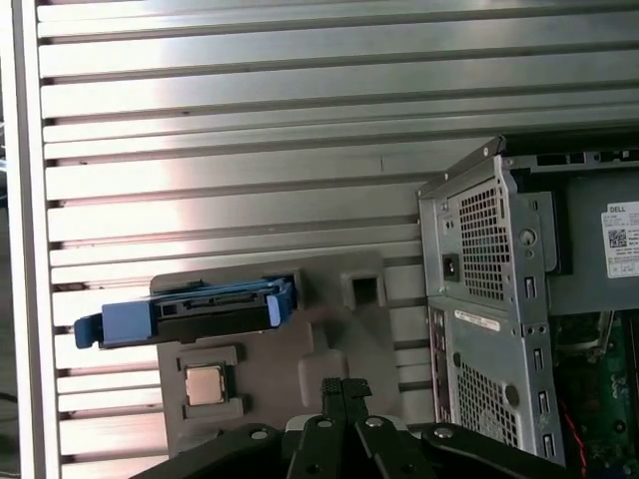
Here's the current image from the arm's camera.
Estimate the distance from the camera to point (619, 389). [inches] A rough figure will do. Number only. 14
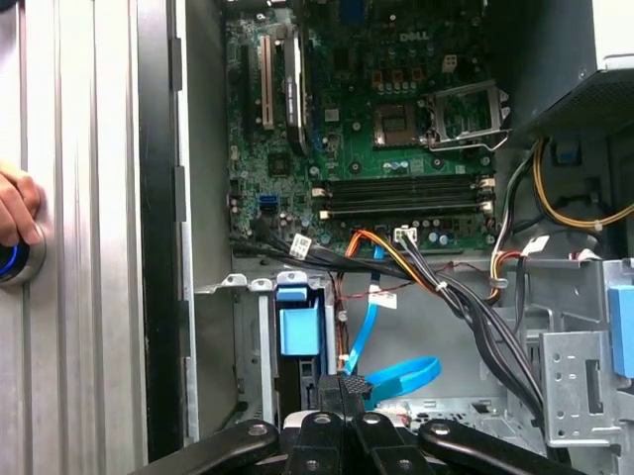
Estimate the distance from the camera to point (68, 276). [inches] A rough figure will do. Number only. 16
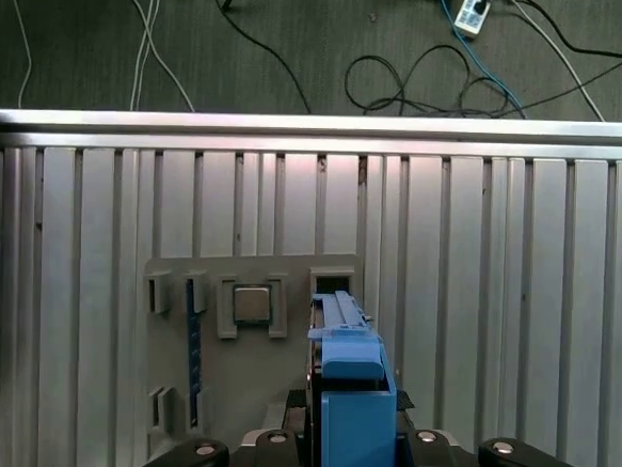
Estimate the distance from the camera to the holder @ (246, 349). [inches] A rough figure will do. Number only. 16
